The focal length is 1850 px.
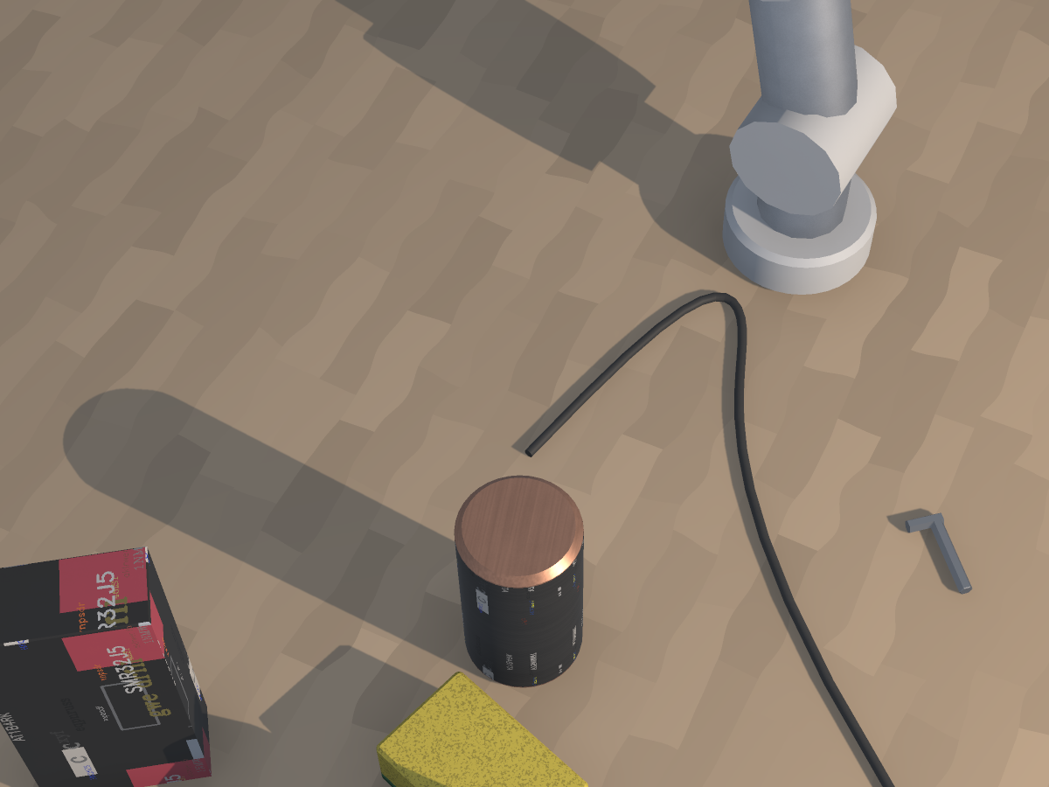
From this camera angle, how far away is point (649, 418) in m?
1.120

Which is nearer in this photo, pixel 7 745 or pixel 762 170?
pixel 7 745

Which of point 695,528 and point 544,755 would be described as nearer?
point 544,755

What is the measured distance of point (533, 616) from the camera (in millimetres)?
948

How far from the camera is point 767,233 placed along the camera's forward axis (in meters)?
1.155

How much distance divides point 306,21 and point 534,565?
1.820 feet

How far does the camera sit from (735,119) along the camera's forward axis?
125.8cm

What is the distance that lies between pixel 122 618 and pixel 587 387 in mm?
372

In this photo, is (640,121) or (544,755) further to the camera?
(640,121)

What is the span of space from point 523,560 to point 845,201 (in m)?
0.358

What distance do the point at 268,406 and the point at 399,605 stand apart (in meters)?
0.163

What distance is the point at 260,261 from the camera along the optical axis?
1196 millimetres

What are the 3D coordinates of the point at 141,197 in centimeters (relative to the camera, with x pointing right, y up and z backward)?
(-25.5, 13.1, -122.9)

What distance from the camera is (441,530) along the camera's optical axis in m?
1.078

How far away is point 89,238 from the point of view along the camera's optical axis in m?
1.210

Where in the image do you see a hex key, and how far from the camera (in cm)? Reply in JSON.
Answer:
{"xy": [944, 546], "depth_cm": 105.7}

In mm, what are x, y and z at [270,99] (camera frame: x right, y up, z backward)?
(-176, 204, -1278)

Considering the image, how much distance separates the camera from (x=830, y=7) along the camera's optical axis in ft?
3.329
